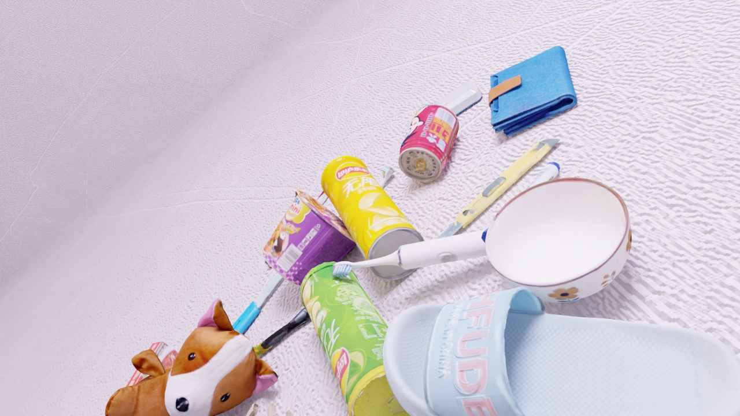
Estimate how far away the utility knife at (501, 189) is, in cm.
60.5
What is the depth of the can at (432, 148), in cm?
72.5
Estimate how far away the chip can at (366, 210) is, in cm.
67.4
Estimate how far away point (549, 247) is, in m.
0.411
